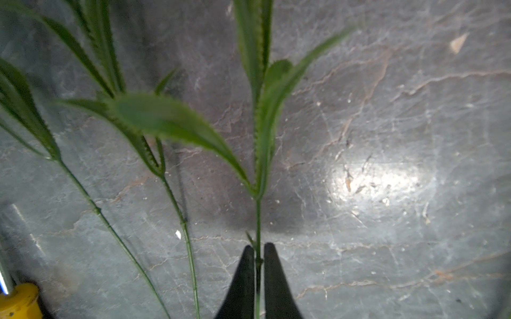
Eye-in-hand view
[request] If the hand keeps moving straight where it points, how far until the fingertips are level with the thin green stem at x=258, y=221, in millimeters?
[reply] The approach depth from the fingertips to the thin green stem at x=258, y=221 is about 15 millimeters.
